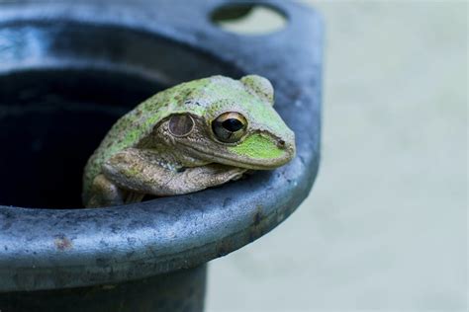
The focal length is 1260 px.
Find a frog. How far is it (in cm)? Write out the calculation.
Position in the image: (189, 141)
Edges: (84, 177), (276, 112)
Size in pixels = √((276 − 84)² + (177 − 112)²) = 203 px
Real size ≈ 5.5 cm
Depth = focal length × real size / size in pixels = 1260 × 5.5 / 203 = 34.1 cm
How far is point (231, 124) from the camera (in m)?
0.333
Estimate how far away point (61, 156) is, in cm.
42.0
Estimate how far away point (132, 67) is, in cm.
40.8
